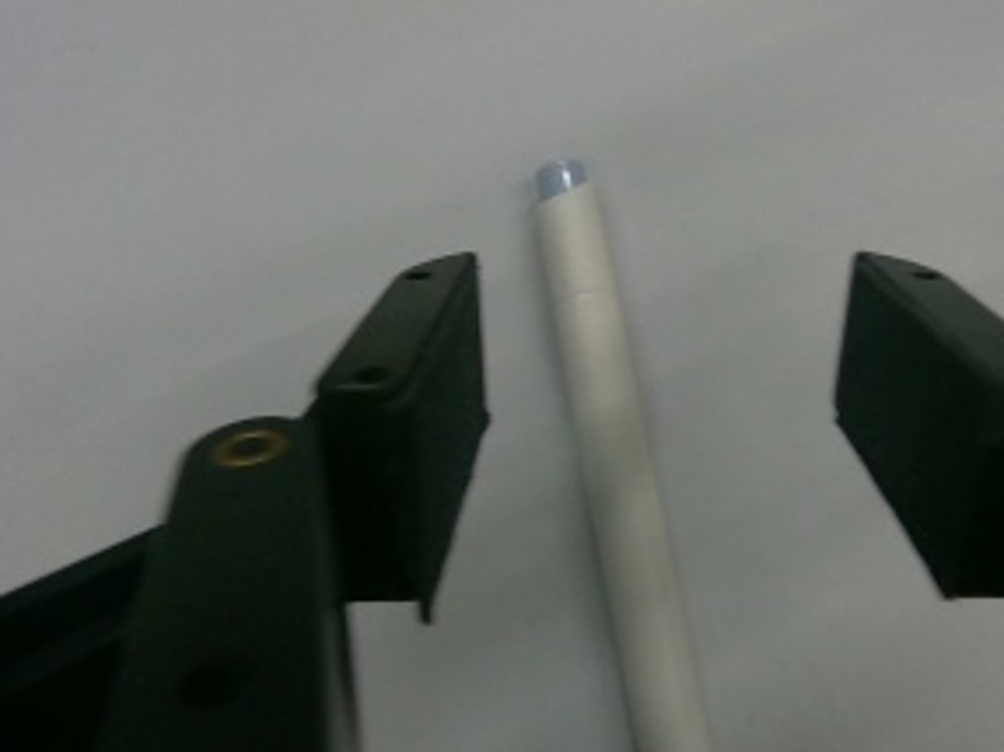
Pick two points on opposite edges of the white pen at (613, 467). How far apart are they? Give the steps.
Actual size ≈ 1.3 cm
Edge pixels: (583, 473), (652, 460)
Size in pixels = sqrt((652 - 583)^2 + (473 - 460)^2) = 70 px
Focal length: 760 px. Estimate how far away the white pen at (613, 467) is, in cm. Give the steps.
Depth = focal length * actual size / size in pixels = 760 * 1.3 / 70 = 14.1 cm
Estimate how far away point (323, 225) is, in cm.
16.2
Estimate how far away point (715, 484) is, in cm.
14.9
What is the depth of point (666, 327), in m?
0.157
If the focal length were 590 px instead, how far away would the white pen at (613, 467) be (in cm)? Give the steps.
Depth = focal length * actual size / size in pixels = 590 * 1.3 / 70 = 11.0 cm
